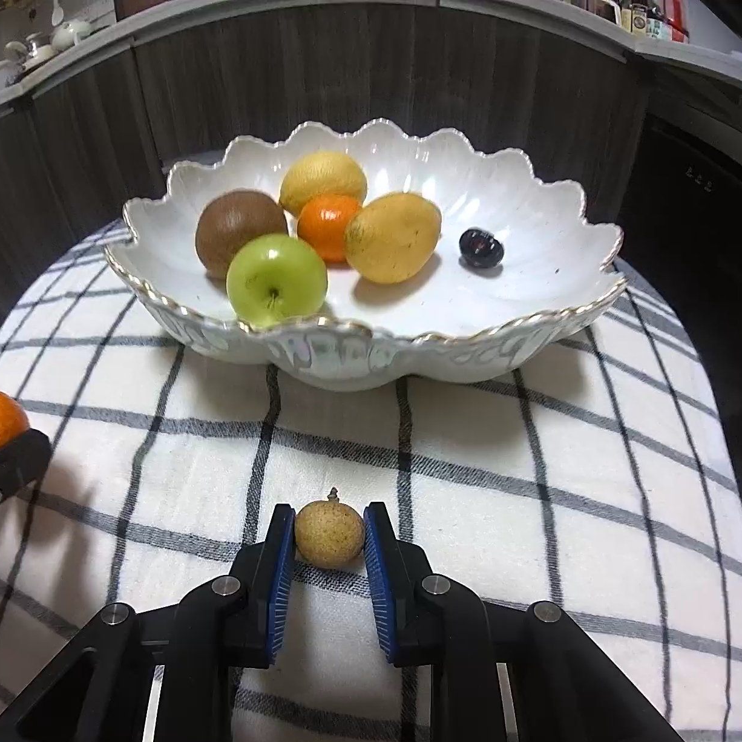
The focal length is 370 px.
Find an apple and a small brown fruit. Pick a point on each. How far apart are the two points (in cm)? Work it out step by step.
Apple: pixel (277, 274), depth ≈ 15.6 cm
Small brown fruit: pixel (327, 525), depth ≈ 11.1 cm
Gap in the image plane ≈ 9.9 cm
Depth gap = 15.6 − 11.1 = 4.5 cm
Distance = √(gap in the image plane² + depth gap²) = √(9.9² + 4.5²) = 10.9 cm
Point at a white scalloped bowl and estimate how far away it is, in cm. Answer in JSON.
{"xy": [455, 323], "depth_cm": 18.4}
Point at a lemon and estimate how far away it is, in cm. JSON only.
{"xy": [317, 173], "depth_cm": 21.0}
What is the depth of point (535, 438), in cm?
15.2
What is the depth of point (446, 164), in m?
0.24
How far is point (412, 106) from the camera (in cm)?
48.4
